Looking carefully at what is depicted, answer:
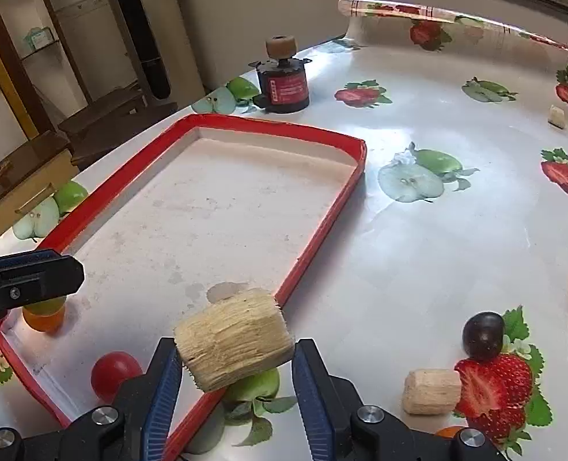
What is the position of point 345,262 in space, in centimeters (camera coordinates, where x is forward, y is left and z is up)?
(24.3, -4.3, -2.1)

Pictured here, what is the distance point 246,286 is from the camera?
0.771 feet

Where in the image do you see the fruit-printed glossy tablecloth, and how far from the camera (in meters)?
[485, 218], 0.255 meters

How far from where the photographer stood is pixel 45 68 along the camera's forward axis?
4.937ft

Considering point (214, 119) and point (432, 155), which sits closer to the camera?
point (432, 155)

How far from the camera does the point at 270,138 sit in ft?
1.125

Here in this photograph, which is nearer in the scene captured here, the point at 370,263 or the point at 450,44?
the point at 370,263

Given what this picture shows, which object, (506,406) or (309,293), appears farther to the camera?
(309,293)

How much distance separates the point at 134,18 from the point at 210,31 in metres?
0.474

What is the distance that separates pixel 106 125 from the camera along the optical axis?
1268 millimetres

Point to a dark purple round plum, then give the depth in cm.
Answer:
(483, 334), 16.9 cm

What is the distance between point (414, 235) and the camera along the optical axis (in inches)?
9.92

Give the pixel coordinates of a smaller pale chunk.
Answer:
[430,391]

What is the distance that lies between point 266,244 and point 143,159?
0.168 metres

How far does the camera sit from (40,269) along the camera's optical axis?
13.5 cm

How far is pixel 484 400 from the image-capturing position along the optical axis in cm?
16.1

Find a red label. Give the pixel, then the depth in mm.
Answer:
(283, 83), 385 mm

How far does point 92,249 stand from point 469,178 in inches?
13.55

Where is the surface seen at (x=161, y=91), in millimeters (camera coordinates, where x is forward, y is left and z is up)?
(1825, 670, 807)

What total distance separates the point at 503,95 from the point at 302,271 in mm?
422

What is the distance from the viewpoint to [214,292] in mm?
234
